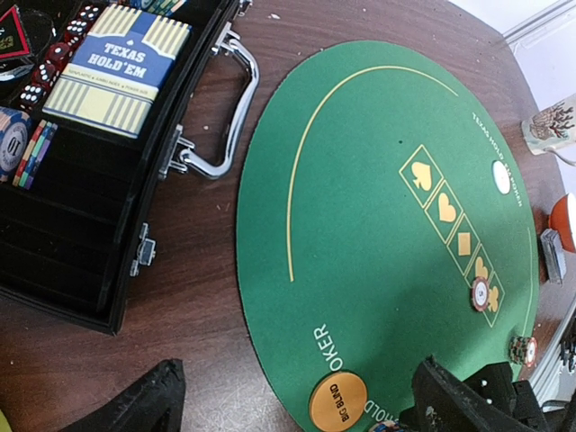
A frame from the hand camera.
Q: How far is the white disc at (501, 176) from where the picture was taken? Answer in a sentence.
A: Its depth is about 14.1 in.
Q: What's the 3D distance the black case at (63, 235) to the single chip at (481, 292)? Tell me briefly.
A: About 14.9 in, straight-line.
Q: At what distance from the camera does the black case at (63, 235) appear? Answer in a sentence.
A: I'd say 5.3 in.
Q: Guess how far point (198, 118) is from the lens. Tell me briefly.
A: Depth: 7.5 in.
